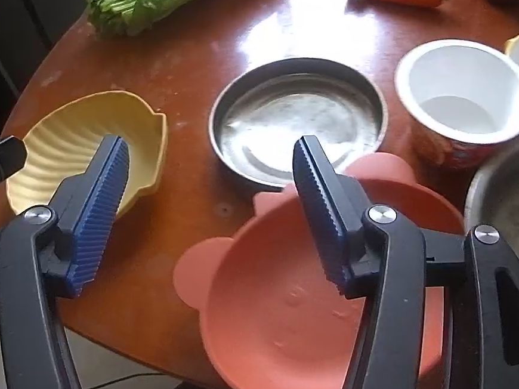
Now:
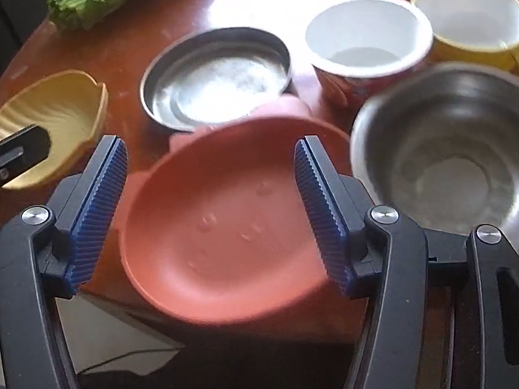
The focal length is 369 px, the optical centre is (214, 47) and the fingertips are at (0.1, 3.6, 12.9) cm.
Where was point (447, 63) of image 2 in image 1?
out of view
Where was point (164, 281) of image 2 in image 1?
[248, 363]
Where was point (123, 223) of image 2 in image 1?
[205, 296]
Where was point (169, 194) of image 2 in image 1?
[254, 261]
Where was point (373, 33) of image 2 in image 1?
[469, 87]
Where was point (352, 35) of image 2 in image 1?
[449, 86]
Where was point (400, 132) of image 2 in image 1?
[496, 201]
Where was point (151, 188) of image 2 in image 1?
[236, 256]
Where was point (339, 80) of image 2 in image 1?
[443, 141]
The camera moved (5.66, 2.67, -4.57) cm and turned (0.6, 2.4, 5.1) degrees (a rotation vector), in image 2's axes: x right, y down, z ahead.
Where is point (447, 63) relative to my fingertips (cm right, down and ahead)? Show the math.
Match in image 1: out of view, so can't triangulate
Estimated depth ≈ 22.2 cm
Right of the camera ≈ 16.3 cm
Down from the camera ≈ 1.1 cm
From the fingertips = (right, down, depth) - fingertips = (16.3, 1.1, 22.2) - (0.1, 3.6, 12.9) = (16.2, -2.5, 9.3) cm
Is that point where the fingertips would close? no
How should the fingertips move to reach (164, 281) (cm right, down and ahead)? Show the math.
Match in image 1: (248, 363)
Lens distortion: too large to triangulate
Estimated depth ≈ 17.9 cm
Right of the camera ≈ -2.9 cm
Down from the camera ≈ 13.4 cm
From the fingertips = (right, down, depth) - fingertips = (-2.9, 13.4, 17.9) - (0.1, 3.6, 12.9) = (-3.0, 9.8, 5.0) cm
Is that point where the fingertips would close? no
